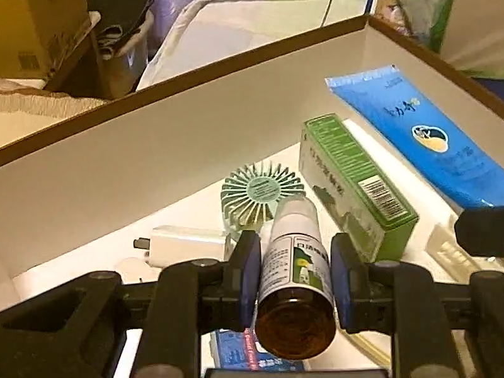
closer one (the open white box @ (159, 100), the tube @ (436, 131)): The tube.
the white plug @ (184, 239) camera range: 29.6cm.
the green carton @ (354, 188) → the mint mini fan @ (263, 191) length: 6.7cm.
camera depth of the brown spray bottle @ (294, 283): 11.2cm.
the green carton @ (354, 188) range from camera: 32.2cm.
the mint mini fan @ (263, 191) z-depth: 33.9cm.
